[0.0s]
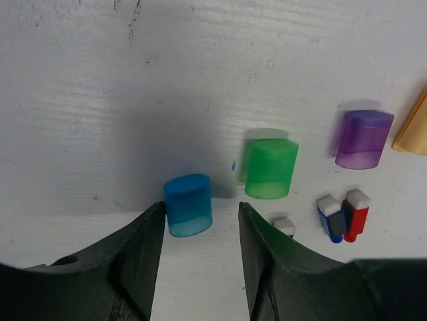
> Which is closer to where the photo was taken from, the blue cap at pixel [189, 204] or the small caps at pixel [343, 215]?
blue cap
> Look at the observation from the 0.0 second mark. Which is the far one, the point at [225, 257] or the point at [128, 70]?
point at [225, 257]
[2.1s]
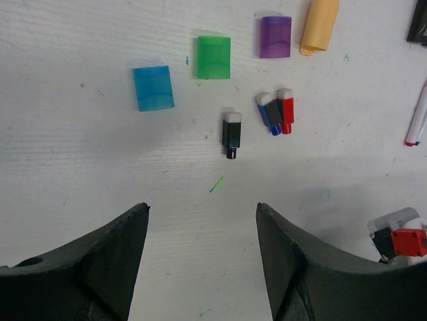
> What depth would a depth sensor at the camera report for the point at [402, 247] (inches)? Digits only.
7.8
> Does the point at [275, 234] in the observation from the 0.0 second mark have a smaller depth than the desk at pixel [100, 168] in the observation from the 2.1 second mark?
Yes.
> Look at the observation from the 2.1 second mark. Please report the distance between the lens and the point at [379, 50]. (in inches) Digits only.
10.3
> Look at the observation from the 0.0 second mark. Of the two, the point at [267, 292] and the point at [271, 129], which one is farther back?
point at [271, 129]
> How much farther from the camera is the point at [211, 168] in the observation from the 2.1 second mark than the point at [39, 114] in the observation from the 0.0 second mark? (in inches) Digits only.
4.9
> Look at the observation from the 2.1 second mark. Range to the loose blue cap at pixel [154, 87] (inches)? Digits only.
7.3
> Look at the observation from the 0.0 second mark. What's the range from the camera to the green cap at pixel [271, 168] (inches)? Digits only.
5.4
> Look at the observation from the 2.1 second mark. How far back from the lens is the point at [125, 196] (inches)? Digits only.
8.6
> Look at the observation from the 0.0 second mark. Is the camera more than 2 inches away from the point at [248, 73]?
Yes.
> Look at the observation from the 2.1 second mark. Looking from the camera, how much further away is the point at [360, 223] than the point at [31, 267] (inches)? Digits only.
11.1
